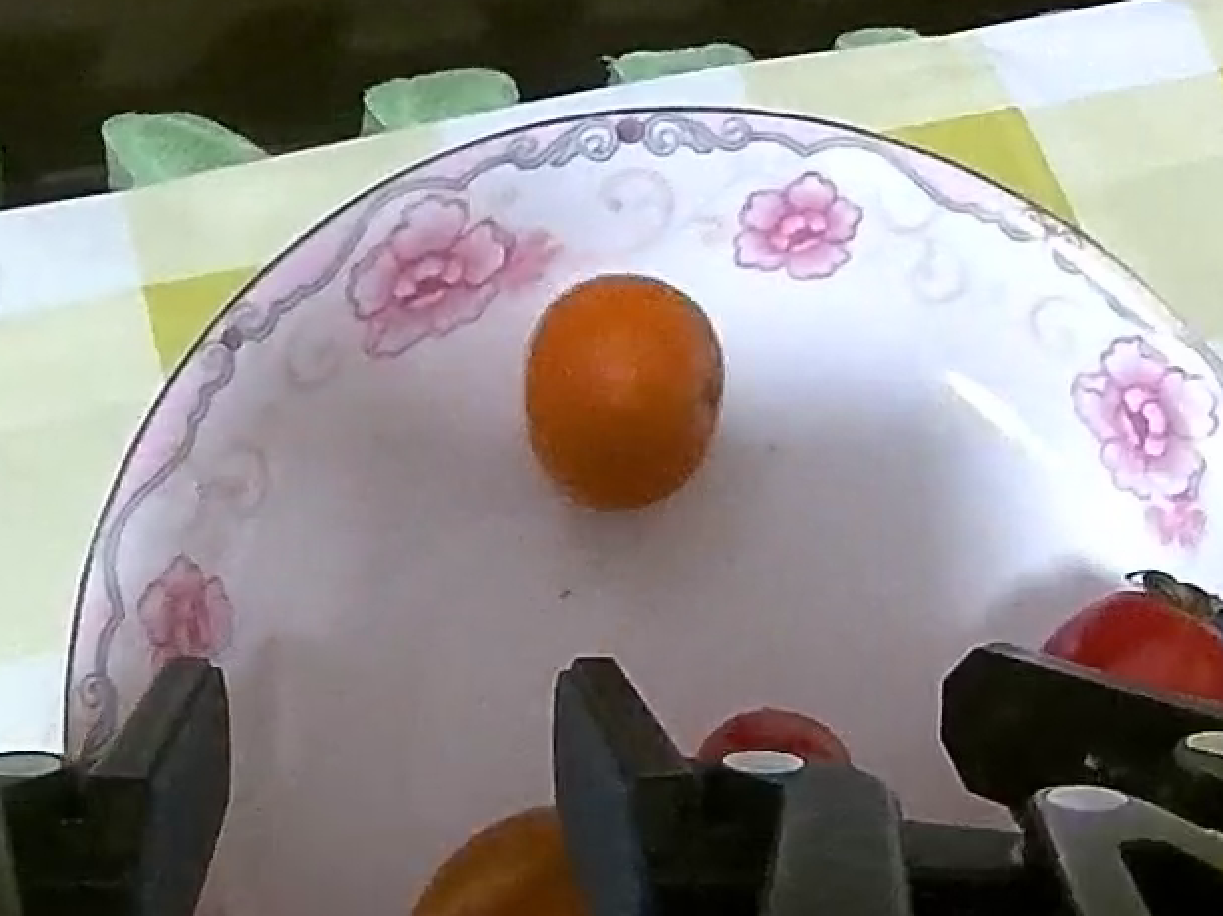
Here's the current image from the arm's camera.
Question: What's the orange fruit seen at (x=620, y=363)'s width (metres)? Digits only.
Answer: 0.028

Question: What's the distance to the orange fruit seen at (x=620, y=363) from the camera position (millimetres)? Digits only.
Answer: 206

